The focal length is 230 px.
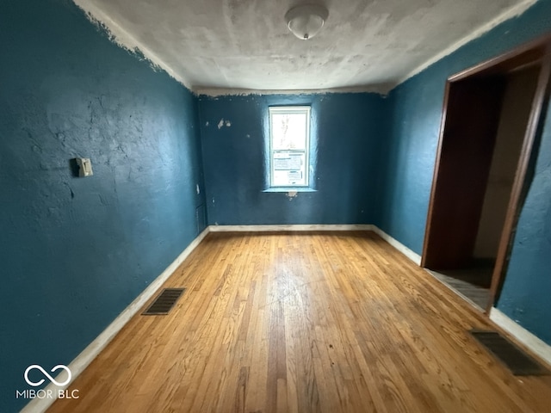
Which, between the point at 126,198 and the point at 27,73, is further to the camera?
the point at 126,198

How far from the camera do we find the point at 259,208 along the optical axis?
388 cm

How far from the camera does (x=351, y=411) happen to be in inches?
44.2

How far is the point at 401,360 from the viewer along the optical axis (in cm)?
141

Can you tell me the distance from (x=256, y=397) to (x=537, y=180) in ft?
7.05

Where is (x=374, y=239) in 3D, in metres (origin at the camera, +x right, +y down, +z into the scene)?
(1.53, 0.51, 3.49)

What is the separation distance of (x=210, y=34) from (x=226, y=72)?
0.93 meters

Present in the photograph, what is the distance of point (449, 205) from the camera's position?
2.37 metres

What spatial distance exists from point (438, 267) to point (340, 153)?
2.06m

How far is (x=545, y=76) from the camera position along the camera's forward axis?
140cm

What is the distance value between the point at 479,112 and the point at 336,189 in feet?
6.46

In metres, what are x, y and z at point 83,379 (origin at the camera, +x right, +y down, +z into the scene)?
(-1.10, 0.99, 1.30)

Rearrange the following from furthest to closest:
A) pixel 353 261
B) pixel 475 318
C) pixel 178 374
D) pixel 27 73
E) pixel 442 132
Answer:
1. pixel 353 261
2. pixel 442 132
3. pixel 475 318
4. pixel 178 374
5. pixel 27 73

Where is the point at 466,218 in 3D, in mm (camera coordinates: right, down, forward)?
(2038, 133, 2420)

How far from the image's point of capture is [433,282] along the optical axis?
7.49 feet

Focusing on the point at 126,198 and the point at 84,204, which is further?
the point at 126,198

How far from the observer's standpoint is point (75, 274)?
1328mm

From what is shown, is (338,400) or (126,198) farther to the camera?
(126,198)

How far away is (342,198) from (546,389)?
9.31 feet

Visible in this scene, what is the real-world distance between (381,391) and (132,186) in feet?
7.22

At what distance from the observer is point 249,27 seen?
5.64 ft

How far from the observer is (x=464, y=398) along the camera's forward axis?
118cm

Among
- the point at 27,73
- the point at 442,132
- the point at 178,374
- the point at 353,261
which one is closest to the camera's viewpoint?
the point at 27,73
